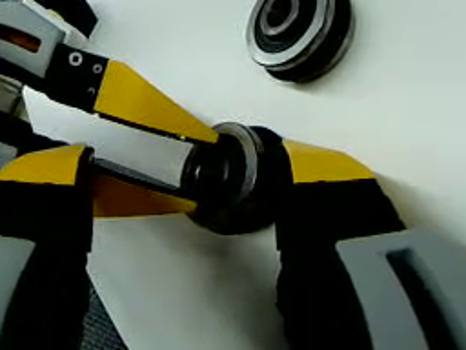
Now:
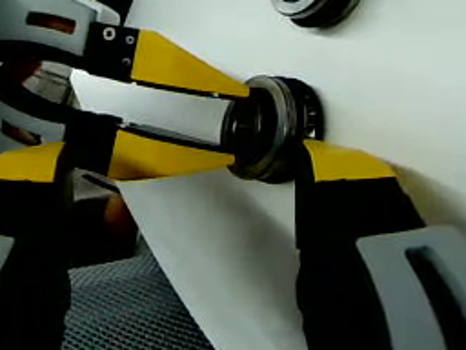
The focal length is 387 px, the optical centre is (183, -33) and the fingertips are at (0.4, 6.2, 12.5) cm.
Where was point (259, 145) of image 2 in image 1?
[224, 193]
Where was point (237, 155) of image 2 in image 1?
[198, 202]
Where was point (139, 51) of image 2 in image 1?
[105, 82]
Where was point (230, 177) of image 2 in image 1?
[188, 224]
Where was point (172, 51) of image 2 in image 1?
[140, 86]
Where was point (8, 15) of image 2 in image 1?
out of view
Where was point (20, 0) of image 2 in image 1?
out of view
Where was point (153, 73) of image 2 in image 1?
[118, 107]
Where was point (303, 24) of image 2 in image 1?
[279, 77]
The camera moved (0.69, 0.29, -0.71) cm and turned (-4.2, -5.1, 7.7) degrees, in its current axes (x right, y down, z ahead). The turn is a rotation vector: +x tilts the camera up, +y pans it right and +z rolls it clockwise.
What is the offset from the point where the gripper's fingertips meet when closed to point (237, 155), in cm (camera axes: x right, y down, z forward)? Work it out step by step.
In image 1: (198, 202)
Lens distortion: large, but it has little effect on this depth
With the camera's turn undone = (198, 202) rotated by (4.2, 5.1, -7.7) degrees = (260, 161)
Disparity in x = 260 − 237 = 23 px
Pixels from centre = 260 − 183 = 77 px
Depth = (focal length × move right − pixels from centre × move ahead) ÷ disparity = (387 × 0.69 − 77 × (-0.71)) ÷ 23 = (267.03 − (-54.67)) ÷ 23 = 321.7 ÷ 23 = 14.0 cm
Right of the camera ≈ 2.1 cm
Down from the camera ≈ 7.5 cm
Offset = (right, down, depth) − fingertips = (2.1, 7.5, 14.0) − (0.4, 6.2, 12.5) = (1.7, 1.3, 1.5) cm
Between the fingers? maybe
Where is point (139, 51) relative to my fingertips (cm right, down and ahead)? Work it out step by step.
In image 1: (105, 82)
Lens distortion: small
With the camera's turn undone = (105, 82) rotated by (4.2, 5.1, -7.7) degrees = (155, 57)
Disparity in x = 155 − 139 = 16 px
Pixels from centre = 155 − 183 = -28 px
Depth = (focal length × move right − pixels from centre × move ahead) ÷ disparity = (387 × 0.69 − (-28) × (-0.71)) ÷ 16 = (267.03 − 19.88) ÷ 16 = 247.15 ÷ 16 = 15.4 cm
Right of the camera = (x − centre x) × depth ÷ focal length = (139 − 183) × 15.4 ÷ 387 = -1.8 cm
Down from the camera = (y − centre y) × depth ÷ focal length = (51 − (-33)) × 15.4 ÷ 387 = 3.3 cm
Offset = (right, down, depth) − fingertips = (-1.8, 3.3, 15.4) − (0.4, 6.2, 12.5) = (-2.2, -2.9, 2.9) cm
Between the fingers? no
